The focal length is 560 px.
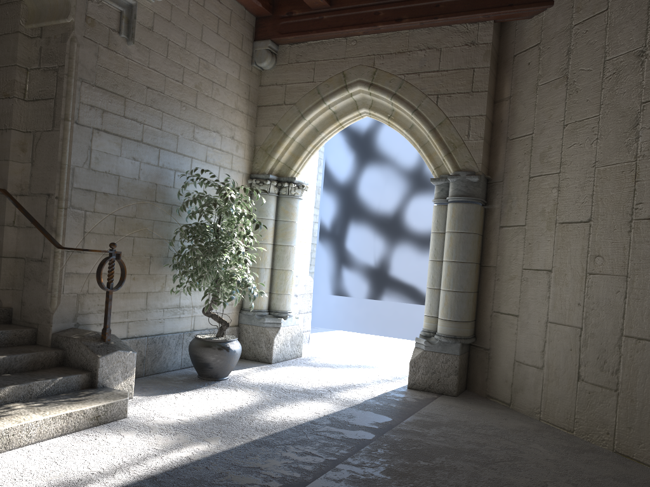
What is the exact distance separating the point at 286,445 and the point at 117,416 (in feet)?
3.18

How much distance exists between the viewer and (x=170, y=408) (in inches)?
135

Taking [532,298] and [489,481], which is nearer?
[489,481]

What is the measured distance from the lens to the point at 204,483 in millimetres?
2357

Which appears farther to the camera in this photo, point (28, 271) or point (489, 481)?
point (28, 271)

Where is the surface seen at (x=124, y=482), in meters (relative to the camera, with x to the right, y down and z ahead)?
(-0.82, 0.87, 2.30)

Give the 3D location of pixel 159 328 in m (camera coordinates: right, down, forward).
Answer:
(-1.28, 0.45, 4.34)

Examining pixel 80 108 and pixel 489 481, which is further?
pixel 80 108

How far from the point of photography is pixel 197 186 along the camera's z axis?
4610 mm

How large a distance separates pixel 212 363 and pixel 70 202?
1.50 m

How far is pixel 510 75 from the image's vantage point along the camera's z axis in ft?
14.6

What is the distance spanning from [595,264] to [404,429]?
61.8 inches

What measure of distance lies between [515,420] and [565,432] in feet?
1.05

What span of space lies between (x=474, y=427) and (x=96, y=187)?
9.53ft

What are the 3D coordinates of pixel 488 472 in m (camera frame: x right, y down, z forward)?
(0.80, 1.00, 2.76)

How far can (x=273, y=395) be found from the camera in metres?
3.97

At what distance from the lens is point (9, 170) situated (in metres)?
3.57

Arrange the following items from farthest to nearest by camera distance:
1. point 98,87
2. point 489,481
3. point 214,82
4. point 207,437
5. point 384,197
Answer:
point 384,197 → point 214,82 → point 98,87 → point 207,437 → point 489,481

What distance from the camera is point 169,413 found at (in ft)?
10.9

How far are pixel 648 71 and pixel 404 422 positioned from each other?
2.52m

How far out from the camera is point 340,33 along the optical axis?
483cm

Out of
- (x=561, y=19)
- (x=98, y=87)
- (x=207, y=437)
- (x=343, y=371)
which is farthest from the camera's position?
(x=343, y=371)

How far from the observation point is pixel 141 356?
4.18 meters
